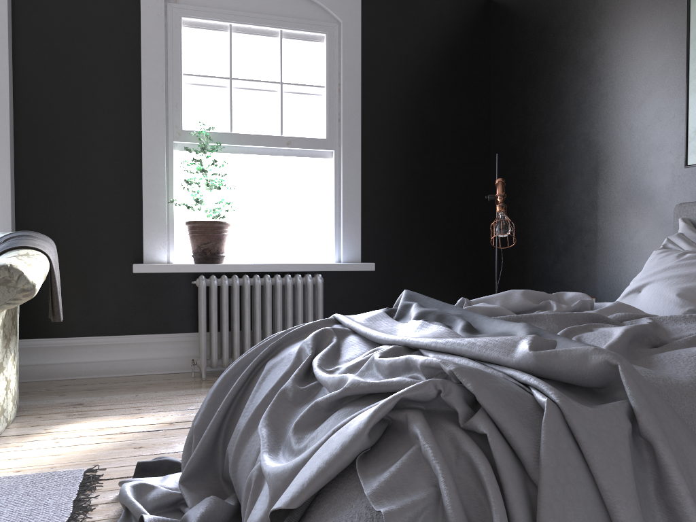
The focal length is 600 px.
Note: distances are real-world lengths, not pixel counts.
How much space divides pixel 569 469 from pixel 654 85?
3600 millimetres

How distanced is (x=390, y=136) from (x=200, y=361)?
104 inches

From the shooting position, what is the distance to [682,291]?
2.90 meters

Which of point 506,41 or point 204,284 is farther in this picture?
point 506,41

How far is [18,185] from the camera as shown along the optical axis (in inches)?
183

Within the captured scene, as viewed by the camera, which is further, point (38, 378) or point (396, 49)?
point (396, 49)

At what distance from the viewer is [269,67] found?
5.13 meters

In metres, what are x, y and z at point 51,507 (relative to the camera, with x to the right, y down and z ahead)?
(-1.15, 0.91, 2.34)

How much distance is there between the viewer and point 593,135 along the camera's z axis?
4.55 meters

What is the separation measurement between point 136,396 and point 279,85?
2.79m

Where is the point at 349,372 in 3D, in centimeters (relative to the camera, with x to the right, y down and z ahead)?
(1, 31, 188)

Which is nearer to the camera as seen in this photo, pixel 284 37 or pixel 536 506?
pixel 536 506

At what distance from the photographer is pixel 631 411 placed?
1.29 metres

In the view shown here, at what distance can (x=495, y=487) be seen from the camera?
3.77 ft

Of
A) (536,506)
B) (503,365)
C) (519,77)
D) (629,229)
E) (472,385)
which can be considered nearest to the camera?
(536,506)

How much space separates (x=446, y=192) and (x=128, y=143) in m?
2.89

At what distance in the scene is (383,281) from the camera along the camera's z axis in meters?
5.60

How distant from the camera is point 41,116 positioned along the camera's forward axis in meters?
4.68

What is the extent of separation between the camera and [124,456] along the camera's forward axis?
2949mm

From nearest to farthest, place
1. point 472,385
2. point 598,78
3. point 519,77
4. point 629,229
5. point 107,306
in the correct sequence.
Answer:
point 472,385 → point 629,229 → point 598,78 → point 107,306 → point 519,77

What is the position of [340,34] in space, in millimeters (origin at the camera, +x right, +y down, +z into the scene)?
(-69, -2102, 5305)

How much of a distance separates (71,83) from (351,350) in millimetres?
3788

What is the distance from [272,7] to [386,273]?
2522 millimetres
